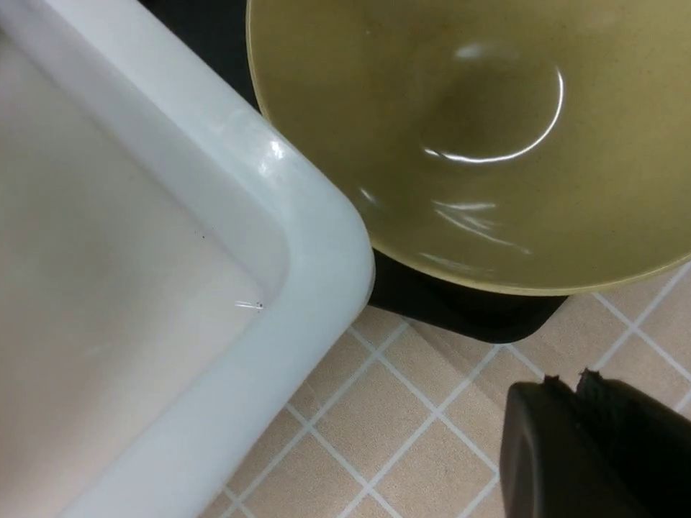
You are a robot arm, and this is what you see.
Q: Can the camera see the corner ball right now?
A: no
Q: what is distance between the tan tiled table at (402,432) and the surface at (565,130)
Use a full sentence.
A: The estimated distance from the surface at (565,130) to the tan tiled table at (402,432) is 16.5 centimetres.
